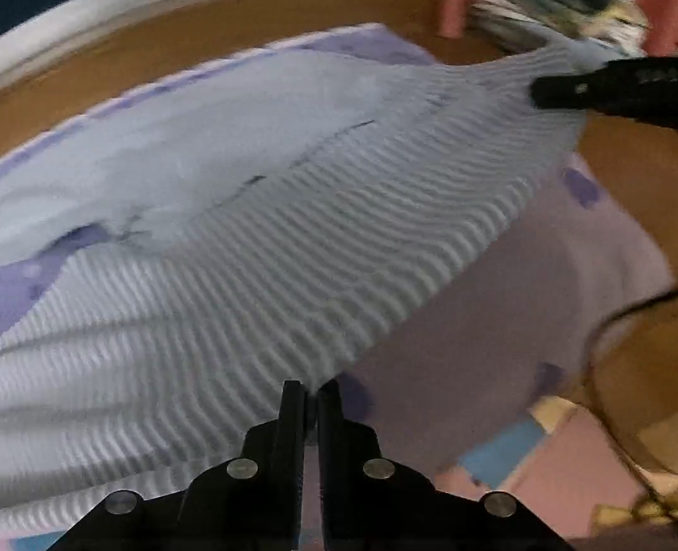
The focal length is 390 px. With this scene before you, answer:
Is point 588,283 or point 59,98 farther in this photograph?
point 59,98

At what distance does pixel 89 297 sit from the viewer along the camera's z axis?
199mm

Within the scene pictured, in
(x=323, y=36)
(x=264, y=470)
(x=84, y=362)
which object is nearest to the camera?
(x=264, y=470)

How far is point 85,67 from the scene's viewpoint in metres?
0.30

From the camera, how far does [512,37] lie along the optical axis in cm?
43.7

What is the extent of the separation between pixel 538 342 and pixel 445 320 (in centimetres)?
6.0

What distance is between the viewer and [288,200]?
0.766ft

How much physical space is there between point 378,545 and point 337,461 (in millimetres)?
25

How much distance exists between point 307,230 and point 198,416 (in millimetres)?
114

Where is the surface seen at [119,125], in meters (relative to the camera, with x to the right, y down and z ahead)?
(-0.213, -0.151, 0.321)

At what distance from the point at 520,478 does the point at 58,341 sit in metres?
0.27

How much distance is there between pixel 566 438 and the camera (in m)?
0.18

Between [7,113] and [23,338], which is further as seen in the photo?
[7,113]

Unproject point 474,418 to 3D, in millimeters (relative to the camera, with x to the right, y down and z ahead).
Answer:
(71, 73, 184)

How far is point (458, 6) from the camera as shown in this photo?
0.44m

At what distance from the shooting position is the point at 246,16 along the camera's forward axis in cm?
35.1

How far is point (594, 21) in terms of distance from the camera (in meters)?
0.37
